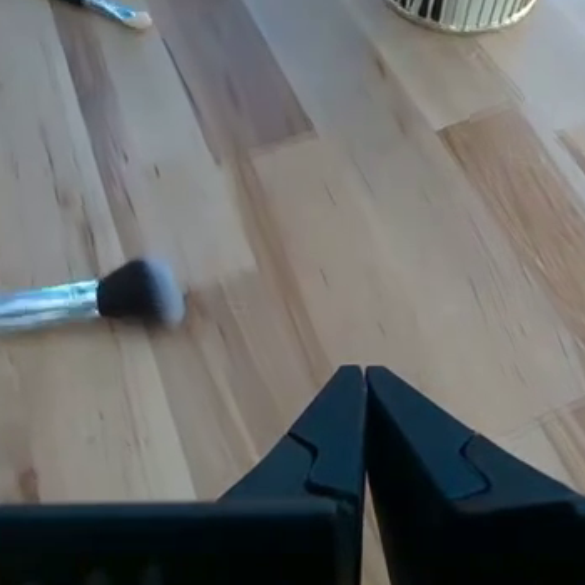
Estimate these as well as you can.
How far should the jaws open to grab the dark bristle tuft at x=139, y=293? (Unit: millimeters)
20 millimeters or so.
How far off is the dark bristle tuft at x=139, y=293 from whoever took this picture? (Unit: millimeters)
About 178 millimeters from the camera.
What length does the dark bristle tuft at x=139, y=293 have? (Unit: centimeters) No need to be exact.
I'd say 3 centimeters.
